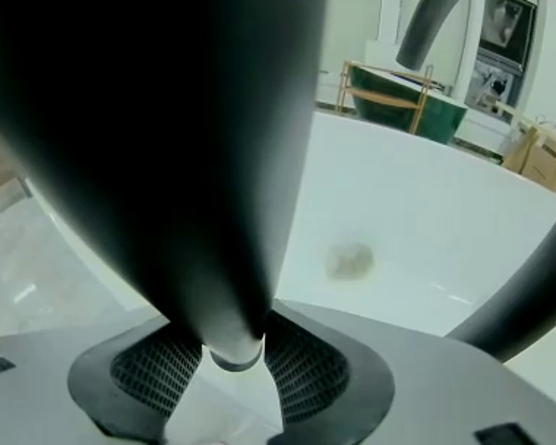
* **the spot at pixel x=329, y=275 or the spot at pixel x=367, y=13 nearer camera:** the spot at pixel x=329, y=275
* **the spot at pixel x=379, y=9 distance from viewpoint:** 179.4 cm
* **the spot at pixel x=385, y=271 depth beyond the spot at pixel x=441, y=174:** 16.2 cm
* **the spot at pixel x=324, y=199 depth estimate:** 75.3 cm
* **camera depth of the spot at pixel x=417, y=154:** 58.1 cm
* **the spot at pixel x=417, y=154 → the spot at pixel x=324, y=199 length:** 32.1 cm
